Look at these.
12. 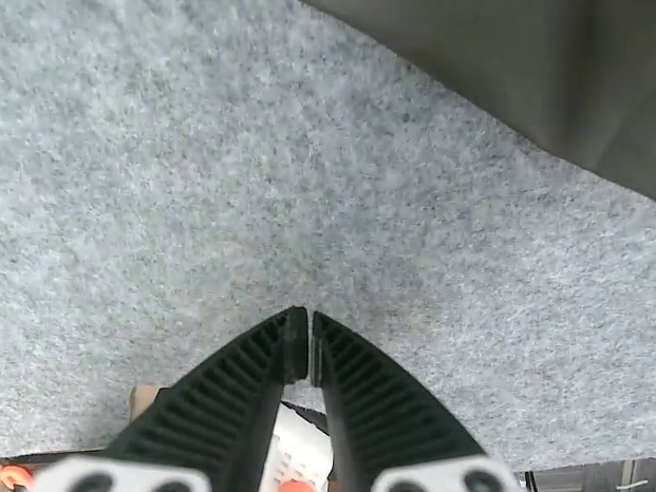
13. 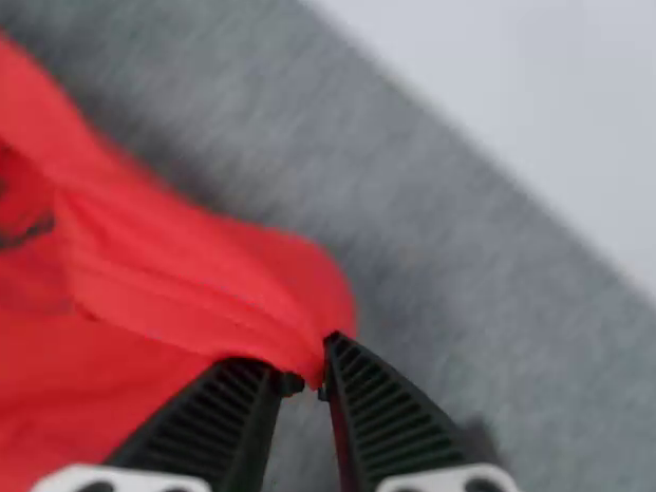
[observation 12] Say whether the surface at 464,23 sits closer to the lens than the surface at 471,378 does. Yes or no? yes
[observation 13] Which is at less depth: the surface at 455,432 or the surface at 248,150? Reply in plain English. Out of the surface at 455,432 and the surface at 248,150, closest to the camera is the surface at 455,432.
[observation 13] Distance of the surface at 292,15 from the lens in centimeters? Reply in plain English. The image puts the surface at 292,15 at a depth of 33.5 cm.
